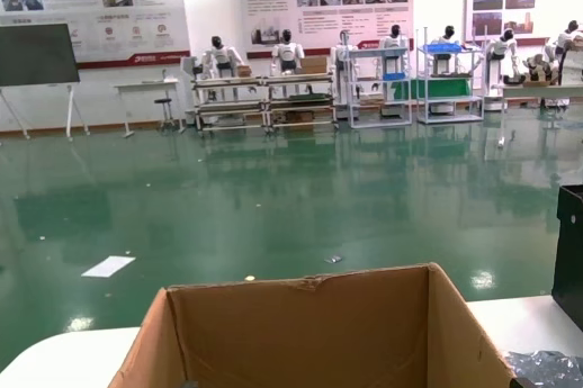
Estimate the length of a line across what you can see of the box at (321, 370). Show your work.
True span ≈ 24.5 cm
Endpoints: (118, 372), (508, 370)
Span in the image = √((508 − 118)² + (372 − 370)²) = 390 px
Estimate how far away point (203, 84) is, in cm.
598.7
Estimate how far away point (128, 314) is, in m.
2.246
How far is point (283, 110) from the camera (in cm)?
626.5
